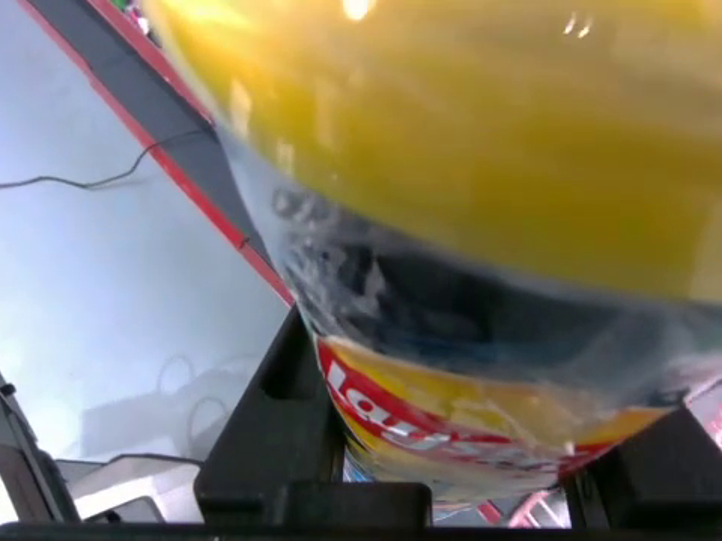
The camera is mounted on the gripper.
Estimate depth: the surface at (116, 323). 130.2 cm, roughly.
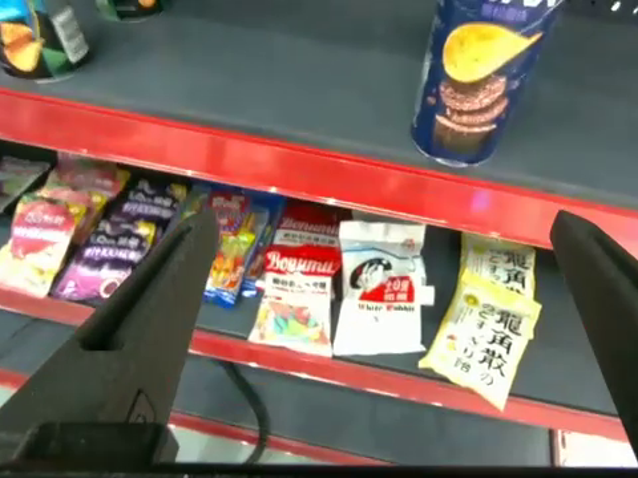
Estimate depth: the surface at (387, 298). 67.4 cm, roughly.
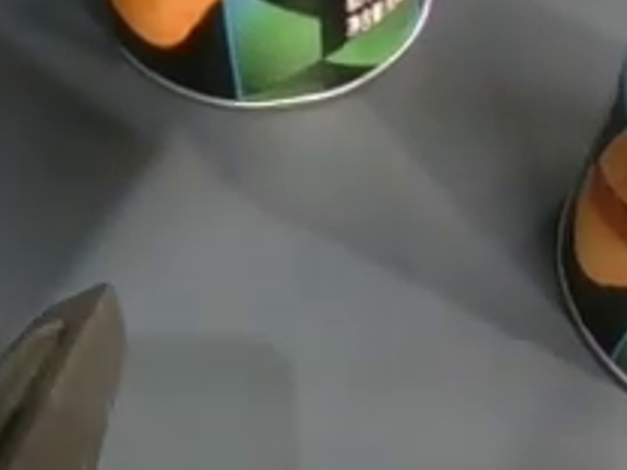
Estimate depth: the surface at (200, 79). 19.8 cm, roughly.
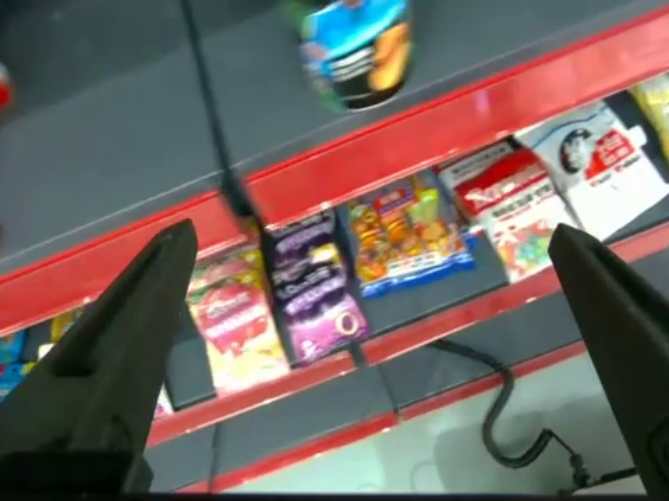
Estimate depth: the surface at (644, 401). 9.2 cm, roughly.
